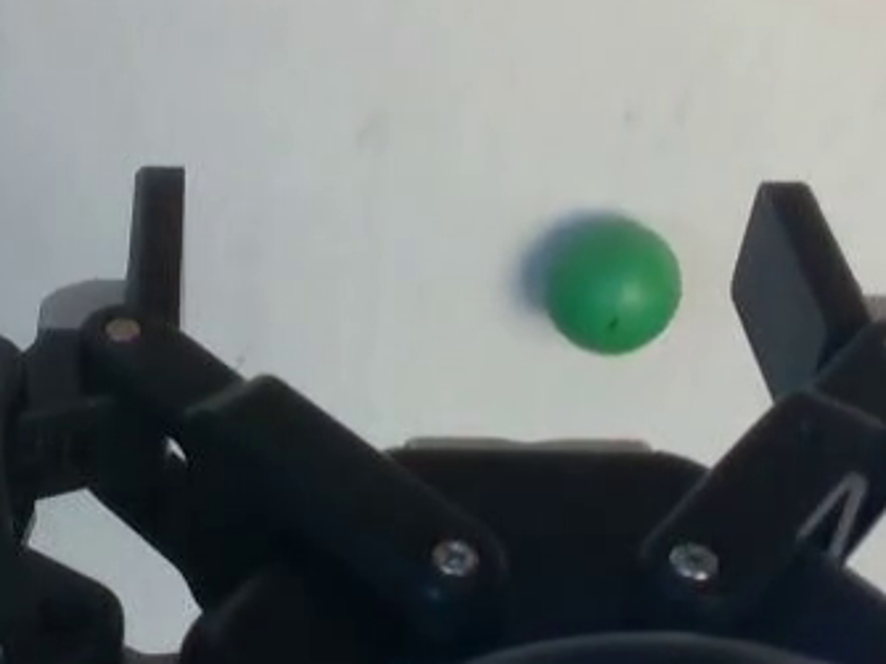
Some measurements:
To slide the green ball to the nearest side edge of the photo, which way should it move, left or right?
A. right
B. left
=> A
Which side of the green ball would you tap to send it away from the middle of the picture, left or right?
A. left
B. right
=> A
